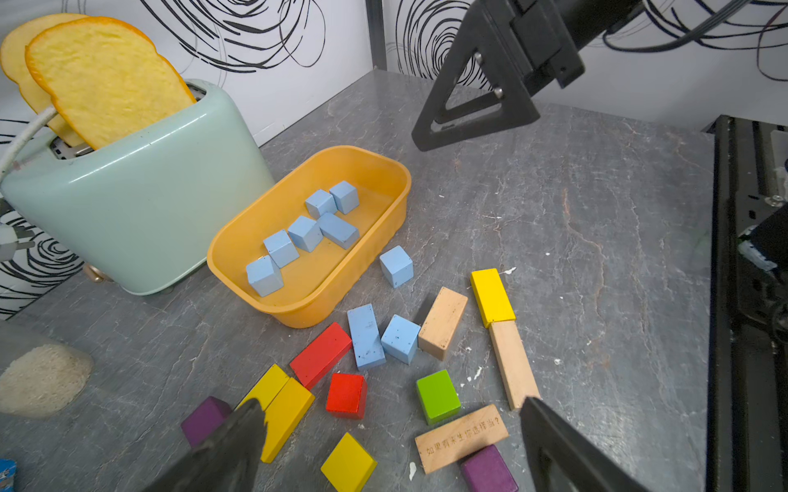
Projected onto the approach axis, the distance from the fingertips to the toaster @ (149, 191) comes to 9 in.
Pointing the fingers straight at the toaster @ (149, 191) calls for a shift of 10 in left and 0 in up.
